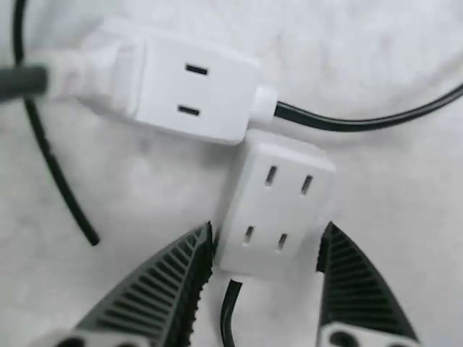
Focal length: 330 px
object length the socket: 4.5 centimetres
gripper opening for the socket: 2.6 centimetres
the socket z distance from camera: 9.5 centimetres
